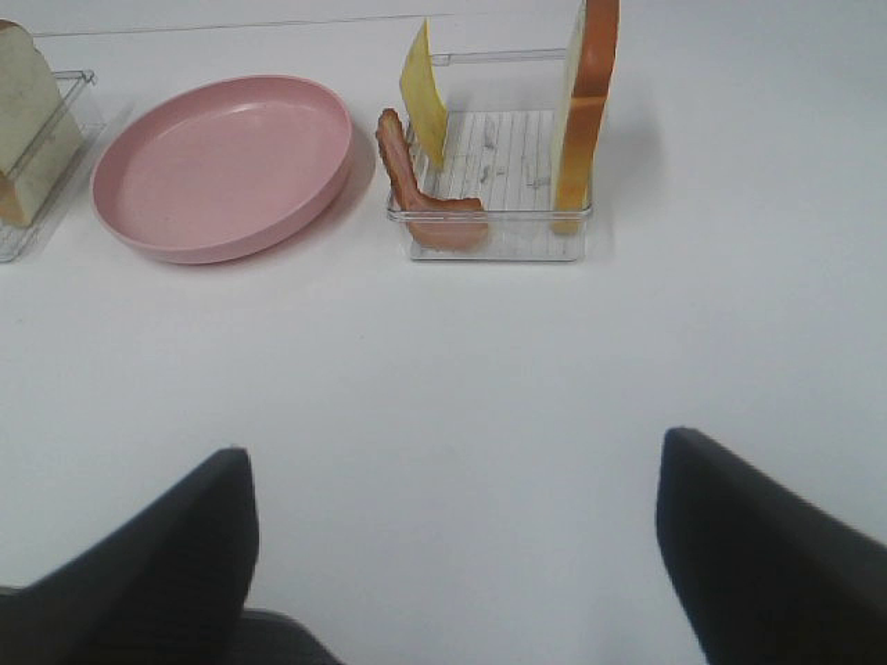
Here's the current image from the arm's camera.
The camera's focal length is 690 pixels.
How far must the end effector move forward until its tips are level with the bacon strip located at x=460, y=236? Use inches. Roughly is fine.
approx. 14 inches
